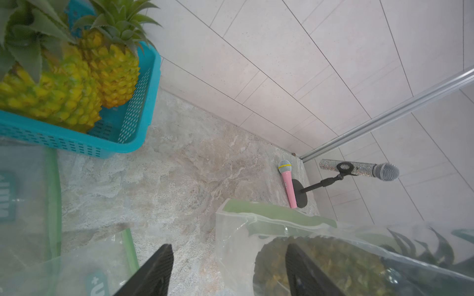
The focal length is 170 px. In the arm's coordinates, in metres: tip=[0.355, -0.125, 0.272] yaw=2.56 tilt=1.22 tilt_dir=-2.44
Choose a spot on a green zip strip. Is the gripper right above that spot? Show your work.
Green zip strip: pixel (127, 238)
Going straight down, the gripper lands at: (128, 273)
Offset right in the image ≈ -0.019 m
Offset up in the image ≈ 0.042 m
Image right, in the arm's axes = (cos(yaw), sin(yaw)) = (cos(2.56), sin(2.56)) = (-0.836, 0.549)
Image up, in the arm's axes = (-sin(yaw), cos(yaw)) = (-0.549, -0.836)
Move = offset right × image right + offset up × image up = -0.019 × (-0.836, 0.549) + 0.042 × (-0.549, -0.836) = (-0.007, -0.046) m
Goal = tip + move = (0.355, -0.125) + (-0.007, -0.046) = (0.348, -0.171) m
Distance to move = √((-0.007)² + (-0.046)²) = 0.047 m
Lined up (within 0.02 m)? 0.047 ≥ 0.02, so no
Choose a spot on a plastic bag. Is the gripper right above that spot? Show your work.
Plastic bag: pixel (92, 270)
Going straight down, the gripper lands at: (128, 273)
Offset right in the image ≈ -0.048 m
Offset up in the image ≈ 0.001 m
Image right, in the arm's axes = (cos(yaw), sin(yaw)) = (cos(2.56), sin(2.56)) = (-0.836, 0.549)
Image up, in the arm's axes = (-sin(yaw), cos(yaw)) = (-0.549, -0.836)
Move = offset right × image right + offset up × image up = -0.048 × (-0.836, 0.549) + 0.001 × (-0.549, -0.836) = (0.040, -0.027) m
Goal = tip + move = (0.355, -0.125) + (0.040, -0.027) = (0.395, -0.152) m
Distance to move = √(0.040² + (-0.027)²) = 0.048 m
Lined up (within 0.02 m)? 0.048 ≥ 0.02, so no
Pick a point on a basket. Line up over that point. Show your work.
Basket: pixel (117, 134)
Going straight down, the gripper lands at: (128, 273)
Offset right in the image ≈ -0.095 m
Offset up in the image ≈ 0.213 m
Image right, in the arm's axes = (cos(yaw), sin(yaw)) = (cos(2.56), sin(2.56)) = (-0.836, 0.549)
Image up, in the arm's axes = (-sin(yaw), cos(yaw)) = (-0.549, -0.836)
Move = offset right × image right + offset up × image up = -0.095 × (-0.836, 0.549) + 0.213 × (-0.549, -0.836) = (-0.038, -0.230) m
Goal = tip + move = (0.355, -0.125) + (-0.038, -0.230) = (0.317, -0.355) m
Distance to move = √((-0.038)² + (-0.230)²) = 0.233 m
Lined up before the move (within 0.02 m)? 0.233 ≥ 0.02, so no
